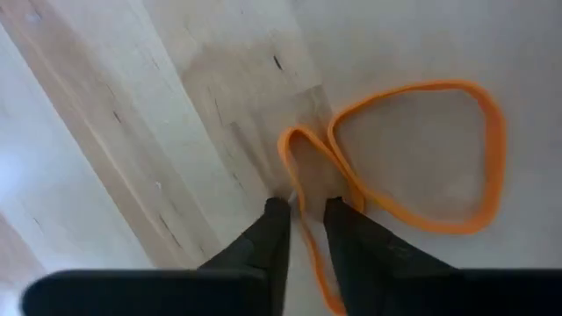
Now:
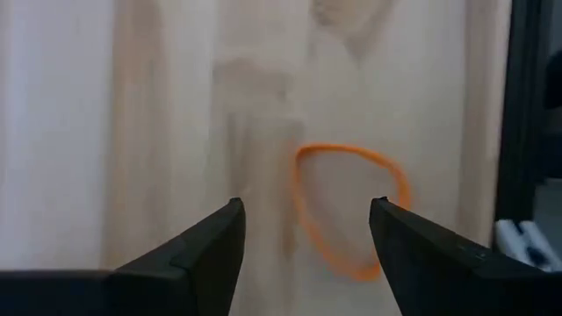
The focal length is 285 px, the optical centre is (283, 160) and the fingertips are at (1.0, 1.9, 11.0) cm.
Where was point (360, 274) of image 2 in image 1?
[463, 226]
